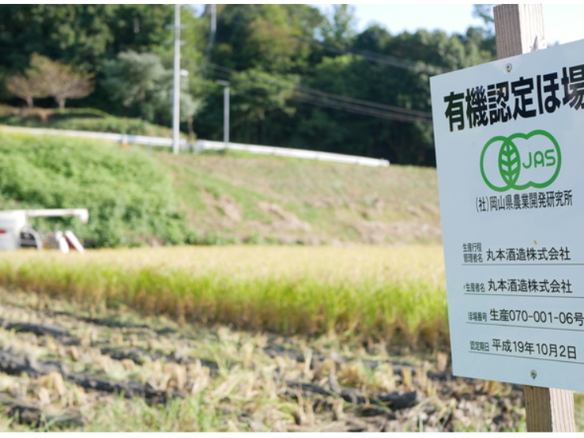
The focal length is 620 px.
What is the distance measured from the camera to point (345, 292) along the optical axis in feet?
17.1

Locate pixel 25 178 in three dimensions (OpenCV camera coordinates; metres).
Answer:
(-6.74, -1.03, 15.81)

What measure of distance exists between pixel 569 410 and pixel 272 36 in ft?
109

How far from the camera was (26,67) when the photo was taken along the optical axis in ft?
93.4

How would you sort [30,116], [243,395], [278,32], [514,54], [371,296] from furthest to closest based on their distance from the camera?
1. [278,32]
2. [30,116]
3. [371,296]
4. [243,395]
5. [514,54]

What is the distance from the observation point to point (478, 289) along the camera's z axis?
1.76m

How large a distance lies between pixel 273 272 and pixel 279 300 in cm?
71

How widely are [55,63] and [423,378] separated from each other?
2740 centimetres

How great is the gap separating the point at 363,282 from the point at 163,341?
1735mm

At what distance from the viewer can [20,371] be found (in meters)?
4.11

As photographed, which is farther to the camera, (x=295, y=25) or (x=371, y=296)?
(x=295, y=25)

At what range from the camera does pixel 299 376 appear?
395cm

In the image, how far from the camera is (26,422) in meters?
3.20

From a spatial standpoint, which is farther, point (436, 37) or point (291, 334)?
point (436, 37)

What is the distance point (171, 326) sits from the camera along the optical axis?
19.0 feet

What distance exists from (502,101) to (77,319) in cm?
543

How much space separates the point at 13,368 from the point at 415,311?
9.38 ft

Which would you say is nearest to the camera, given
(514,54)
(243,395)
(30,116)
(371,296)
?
(514,54)

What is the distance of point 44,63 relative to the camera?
2690 centimetres

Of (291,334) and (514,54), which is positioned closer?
(514,54)

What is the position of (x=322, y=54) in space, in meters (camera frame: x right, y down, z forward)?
(1.84, -9.77, 36.95)

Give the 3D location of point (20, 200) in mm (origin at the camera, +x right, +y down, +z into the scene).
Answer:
(-6806, -465, 15632)

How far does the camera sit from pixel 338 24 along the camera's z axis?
38.0 meters
